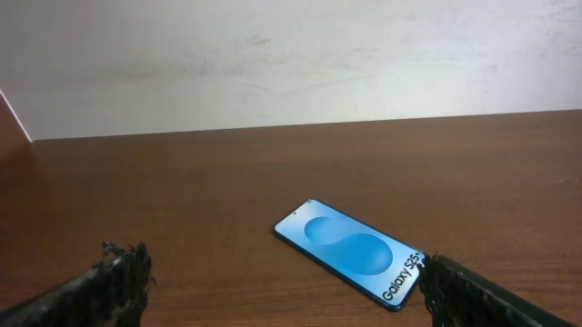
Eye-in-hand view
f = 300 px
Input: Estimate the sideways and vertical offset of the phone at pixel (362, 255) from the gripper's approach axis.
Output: 7.4 cm to the right; 14.7 cm down
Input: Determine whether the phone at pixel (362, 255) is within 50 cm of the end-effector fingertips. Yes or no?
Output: Yes
